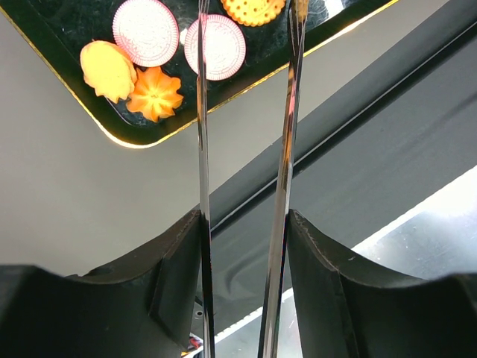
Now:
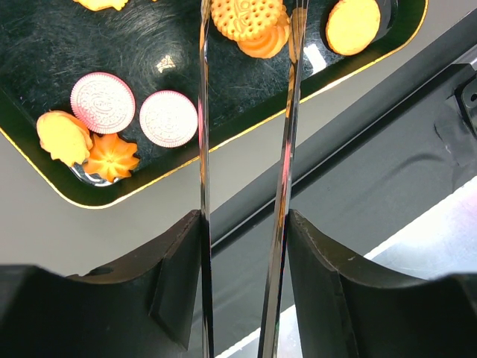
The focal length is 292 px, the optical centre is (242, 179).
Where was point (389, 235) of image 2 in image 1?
[446, 182]
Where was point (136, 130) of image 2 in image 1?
[180, 64]
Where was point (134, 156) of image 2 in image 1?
[178, 92]
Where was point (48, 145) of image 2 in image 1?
[93, 79]
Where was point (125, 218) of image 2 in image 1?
[168, 162]
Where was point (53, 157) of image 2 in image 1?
[97, 93]
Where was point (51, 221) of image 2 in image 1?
[97, 165]
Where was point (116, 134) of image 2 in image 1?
[160, 67]
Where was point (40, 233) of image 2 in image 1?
[86, 177]
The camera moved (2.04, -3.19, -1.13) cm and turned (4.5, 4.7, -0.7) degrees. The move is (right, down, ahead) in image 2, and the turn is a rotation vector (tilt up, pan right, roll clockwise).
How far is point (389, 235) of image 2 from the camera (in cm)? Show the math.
Match in image 1: (446, 182)
Lens distortion: small
Corrected for the turn = (446, 182) rotated by (-4.5, -4.7, 0.7) degrees = (413, 207)
Shift in y = 207 - 235 = -28 px
Pixels from centre = 207 - 179 = 28 px
Depth = (focal length * move down - pixels from centre * move ahead) / shift = (292 * (-3.19) - 28 * (-1.13)) / (-28) = (-931.48 - (-31.64)) / (-28) = -899.84 / (-28) = 32.1 cm
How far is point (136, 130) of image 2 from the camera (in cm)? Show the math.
Match in image 1: (180, 64)
Lens distortion: small
Corrected for the turn = (180, 64) rotated by (-4.5, -4.7, 0.7) degrees = (158, 87)
Shift in y = 87 - 130 = -43 px
Pixels from centre = 87 - 179 = -92 px
Depth = (focal length * move down - pixels from centre * move ahead) / shift = (292 * (-3.19) - (-92) * (-1.13)) / (-43) = (-931.48 - 103.96) / (-43) = -1035.44 / (-43) = 24.1 cm
